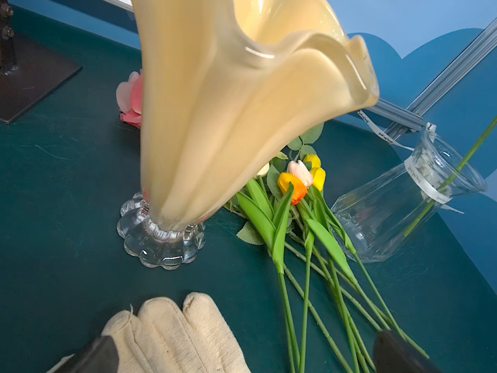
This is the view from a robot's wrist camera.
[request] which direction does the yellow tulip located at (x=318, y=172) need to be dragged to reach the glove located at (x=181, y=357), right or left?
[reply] left
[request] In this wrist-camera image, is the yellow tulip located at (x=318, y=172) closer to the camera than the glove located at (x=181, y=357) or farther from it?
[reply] farther
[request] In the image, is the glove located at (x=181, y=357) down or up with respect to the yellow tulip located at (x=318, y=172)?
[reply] down
